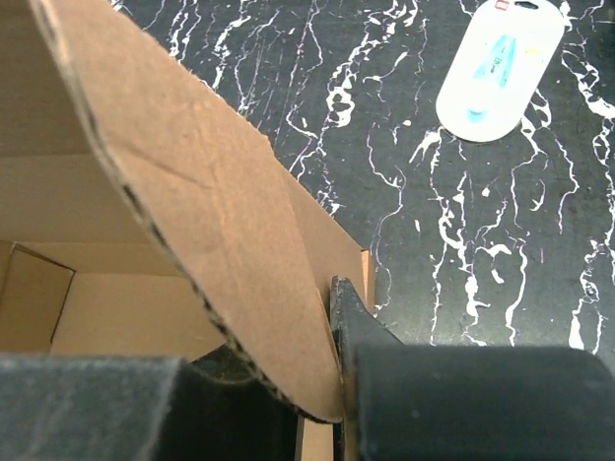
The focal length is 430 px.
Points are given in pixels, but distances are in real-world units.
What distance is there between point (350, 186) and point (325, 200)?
0.076ft

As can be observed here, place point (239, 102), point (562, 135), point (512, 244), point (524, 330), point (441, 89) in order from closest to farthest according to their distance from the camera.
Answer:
point (524, 330) → point (512, 244) → point (562, 135) → point (441, 89) → point (239, 102)

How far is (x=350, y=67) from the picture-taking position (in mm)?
397

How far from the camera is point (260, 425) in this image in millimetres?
65

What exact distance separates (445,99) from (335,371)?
322mm

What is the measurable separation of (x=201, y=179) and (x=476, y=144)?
0.320 meters

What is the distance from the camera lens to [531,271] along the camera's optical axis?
29.1 centimetres

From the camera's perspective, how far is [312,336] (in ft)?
0.280

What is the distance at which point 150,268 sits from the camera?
337 mm

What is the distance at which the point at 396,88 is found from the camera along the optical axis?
0.377 metres

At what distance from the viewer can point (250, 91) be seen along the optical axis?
0.412 meters

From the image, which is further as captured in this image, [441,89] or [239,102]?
[239,102]

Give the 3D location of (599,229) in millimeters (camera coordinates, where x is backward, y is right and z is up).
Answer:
(-291, 212, 1)

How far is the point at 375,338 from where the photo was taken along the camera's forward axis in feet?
0.288

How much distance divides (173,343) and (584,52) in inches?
16.36

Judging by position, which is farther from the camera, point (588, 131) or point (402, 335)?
point (588, 131)

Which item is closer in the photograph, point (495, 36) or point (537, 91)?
point (537, 91)

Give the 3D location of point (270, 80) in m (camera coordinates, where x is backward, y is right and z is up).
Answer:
(-0.413, -0.034, 0.143)

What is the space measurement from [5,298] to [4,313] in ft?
0.034

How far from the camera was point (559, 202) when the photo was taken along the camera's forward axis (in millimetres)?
305

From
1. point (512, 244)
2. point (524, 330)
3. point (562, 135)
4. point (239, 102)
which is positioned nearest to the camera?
point (524, 330)

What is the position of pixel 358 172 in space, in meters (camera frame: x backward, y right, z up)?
(-0.353, 0.043, 0.048)

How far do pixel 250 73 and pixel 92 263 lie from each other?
0.224 m
